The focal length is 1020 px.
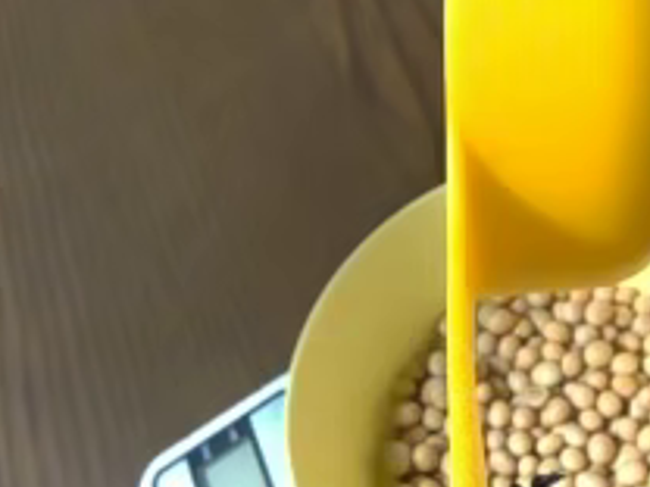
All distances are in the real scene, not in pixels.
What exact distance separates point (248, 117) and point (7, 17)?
17.0 centimetres

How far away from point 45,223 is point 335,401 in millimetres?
217

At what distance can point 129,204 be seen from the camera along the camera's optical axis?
420 millimetres

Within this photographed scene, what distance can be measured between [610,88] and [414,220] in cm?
15.0

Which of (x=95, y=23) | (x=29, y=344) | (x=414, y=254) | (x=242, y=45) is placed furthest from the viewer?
(x=95, y=23)

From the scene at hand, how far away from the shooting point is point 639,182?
0.375 feet

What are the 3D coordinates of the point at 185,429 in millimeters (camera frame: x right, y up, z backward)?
(-46, -63, -351)

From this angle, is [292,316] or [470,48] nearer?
[470,48]

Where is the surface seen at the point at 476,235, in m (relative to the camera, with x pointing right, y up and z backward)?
(0.018, 0.001, -0.117)

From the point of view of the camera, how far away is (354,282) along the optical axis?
10.16 inches

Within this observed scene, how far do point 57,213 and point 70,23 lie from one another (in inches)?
4.54

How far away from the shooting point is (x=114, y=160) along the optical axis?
0.437 metres

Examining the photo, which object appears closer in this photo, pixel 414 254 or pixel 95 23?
pixel 414 254

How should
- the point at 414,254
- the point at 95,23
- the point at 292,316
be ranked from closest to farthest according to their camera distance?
the point at 414,254 → the point at 292,316 → the point at 95,23

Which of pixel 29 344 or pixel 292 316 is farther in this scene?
pixel 29 344

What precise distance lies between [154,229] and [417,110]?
11.2 centimetres

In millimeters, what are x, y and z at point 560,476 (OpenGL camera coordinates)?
(57, -56, -239)

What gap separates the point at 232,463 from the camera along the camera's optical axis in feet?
1.036

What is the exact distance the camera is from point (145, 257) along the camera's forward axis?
400 millimetres

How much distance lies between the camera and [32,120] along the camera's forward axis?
0.471 metres

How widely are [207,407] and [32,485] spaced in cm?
6.7

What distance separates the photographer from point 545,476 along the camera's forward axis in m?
0.237

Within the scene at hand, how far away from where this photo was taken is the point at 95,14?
49.6 centimetres
